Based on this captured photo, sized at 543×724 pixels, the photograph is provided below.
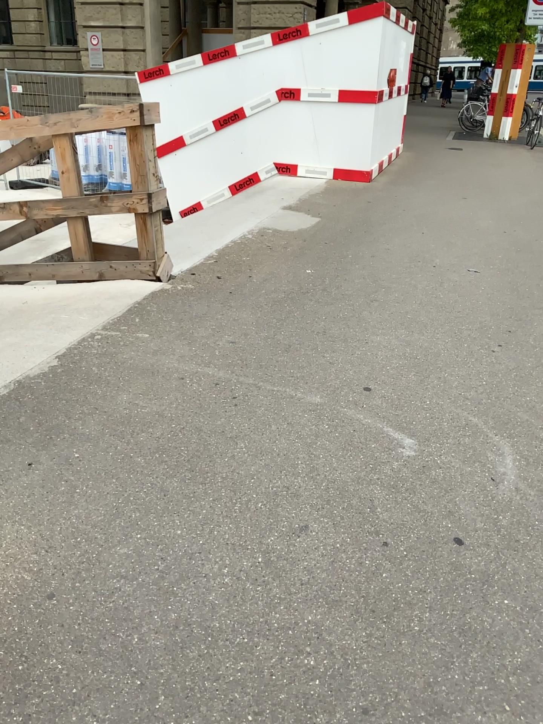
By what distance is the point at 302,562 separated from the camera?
1.83 metres

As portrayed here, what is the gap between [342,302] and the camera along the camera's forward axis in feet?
12.6

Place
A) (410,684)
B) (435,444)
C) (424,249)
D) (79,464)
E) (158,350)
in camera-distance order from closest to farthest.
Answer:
(410,684) < (79,464) < (435,444) < (158,350) < (424,249)

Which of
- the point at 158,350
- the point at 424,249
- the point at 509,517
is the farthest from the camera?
the point at 424,249

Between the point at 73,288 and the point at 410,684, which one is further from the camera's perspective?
the point at 73,288

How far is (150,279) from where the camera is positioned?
411 cm

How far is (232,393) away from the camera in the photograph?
2752mm

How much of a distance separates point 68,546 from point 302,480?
2.72ft

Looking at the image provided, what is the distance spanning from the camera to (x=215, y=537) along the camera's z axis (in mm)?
1914

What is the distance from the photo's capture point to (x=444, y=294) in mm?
4074

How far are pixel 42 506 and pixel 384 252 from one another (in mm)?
3571

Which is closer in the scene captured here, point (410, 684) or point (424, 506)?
point (410, 684)

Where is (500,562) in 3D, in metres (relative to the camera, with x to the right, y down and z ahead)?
(0.71, 0.63, 1.87)

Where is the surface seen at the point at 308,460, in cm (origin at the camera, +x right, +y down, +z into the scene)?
(14, 39, 231)

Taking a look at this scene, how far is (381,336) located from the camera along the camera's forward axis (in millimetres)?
3396

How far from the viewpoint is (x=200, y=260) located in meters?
4.49

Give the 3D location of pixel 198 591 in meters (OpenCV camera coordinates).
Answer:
(-0.21, 0.66, 1.72)

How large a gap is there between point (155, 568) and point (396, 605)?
0.71 metres

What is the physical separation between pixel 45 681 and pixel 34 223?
11.5 ft

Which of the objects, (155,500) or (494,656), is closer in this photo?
(494,656)

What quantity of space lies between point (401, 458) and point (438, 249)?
3056 mm

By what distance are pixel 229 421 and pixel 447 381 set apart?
1.12 m

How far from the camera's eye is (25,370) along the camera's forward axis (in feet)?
9.38
